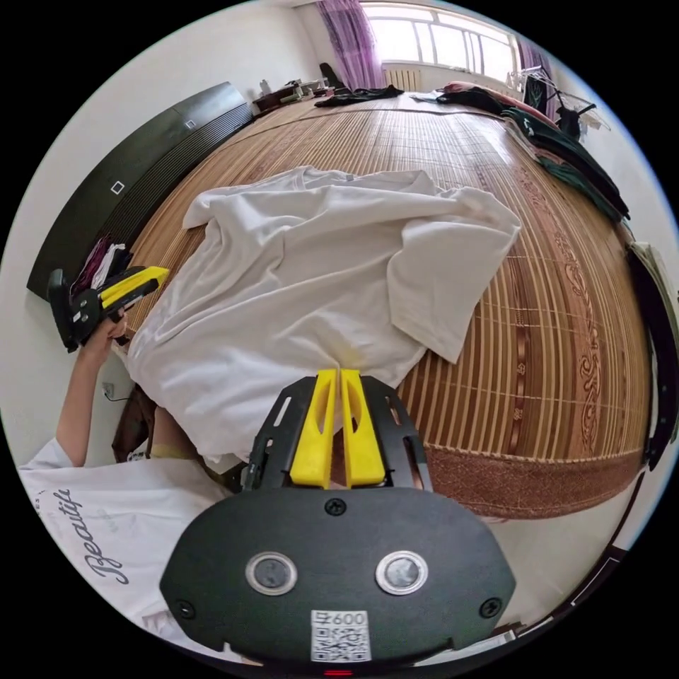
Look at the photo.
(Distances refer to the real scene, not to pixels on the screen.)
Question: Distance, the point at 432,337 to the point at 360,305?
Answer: Approx. 9.0 cm.

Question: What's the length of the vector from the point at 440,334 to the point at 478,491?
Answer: Approx. 17.2 cm.

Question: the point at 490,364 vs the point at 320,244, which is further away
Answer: The point at 320,244.

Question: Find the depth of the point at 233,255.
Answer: Approx. 30.3 cm.

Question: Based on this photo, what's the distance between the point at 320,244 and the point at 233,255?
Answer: Approx. 16.4 cm.

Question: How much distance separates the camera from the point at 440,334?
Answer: Approx. 19.1 cm.

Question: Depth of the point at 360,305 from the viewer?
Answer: Approx. 23.1 cm.

